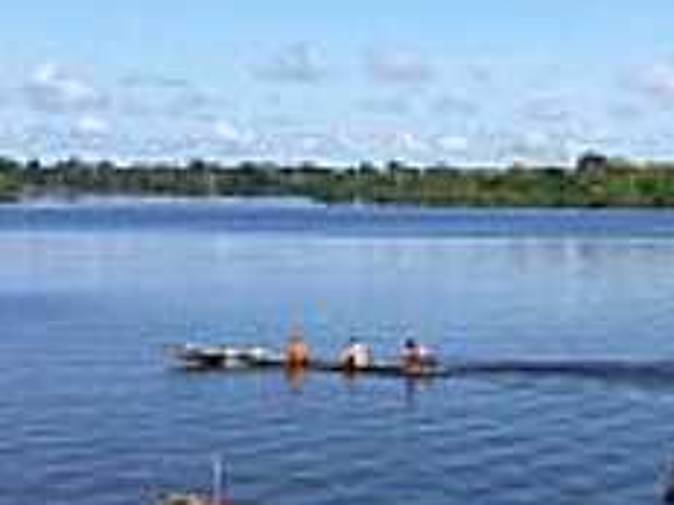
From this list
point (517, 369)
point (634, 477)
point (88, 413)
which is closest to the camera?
point (634, 477)

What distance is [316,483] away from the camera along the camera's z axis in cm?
4247

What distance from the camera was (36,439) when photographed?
4759cm

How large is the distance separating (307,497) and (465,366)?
23.8 m

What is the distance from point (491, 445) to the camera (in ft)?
155

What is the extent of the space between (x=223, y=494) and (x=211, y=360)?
23847mm

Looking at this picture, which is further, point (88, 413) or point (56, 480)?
point (88, 413)

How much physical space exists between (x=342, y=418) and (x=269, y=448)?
538cm

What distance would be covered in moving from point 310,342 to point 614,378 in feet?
56.6

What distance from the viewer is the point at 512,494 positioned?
3957 centimetres

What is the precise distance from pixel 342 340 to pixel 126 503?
119 ft

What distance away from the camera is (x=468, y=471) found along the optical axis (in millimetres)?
43369

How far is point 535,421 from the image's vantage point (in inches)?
1989

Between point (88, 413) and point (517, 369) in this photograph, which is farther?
point (517, 369)

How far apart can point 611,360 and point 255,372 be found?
10660 millimetres

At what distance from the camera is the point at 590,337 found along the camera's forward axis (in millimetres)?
72513

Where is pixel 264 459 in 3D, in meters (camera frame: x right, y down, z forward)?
(-1.55, 4.42, 45.92)

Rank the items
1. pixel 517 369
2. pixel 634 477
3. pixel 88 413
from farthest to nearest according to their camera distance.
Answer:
pixel 517 369
pixel 88 413
pixel 634 477

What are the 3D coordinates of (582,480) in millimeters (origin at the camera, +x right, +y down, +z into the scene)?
(4728, 4407, 41155)

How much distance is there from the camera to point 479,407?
178ft

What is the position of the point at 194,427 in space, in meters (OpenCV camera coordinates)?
(-3.35, 4.13, 50.88)

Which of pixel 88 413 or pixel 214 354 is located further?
pixel 214 354

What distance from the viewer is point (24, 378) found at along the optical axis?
2376 inches
